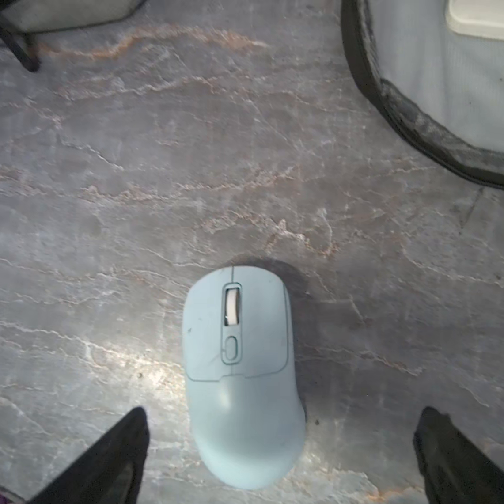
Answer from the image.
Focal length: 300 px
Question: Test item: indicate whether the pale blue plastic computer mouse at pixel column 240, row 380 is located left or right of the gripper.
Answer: Left.

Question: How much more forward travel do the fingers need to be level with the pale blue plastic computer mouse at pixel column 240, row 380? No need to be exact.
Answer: 4 centimetres.

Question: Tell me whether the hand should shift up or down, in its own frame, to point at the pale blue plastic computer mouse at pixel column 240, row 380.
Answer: Down.

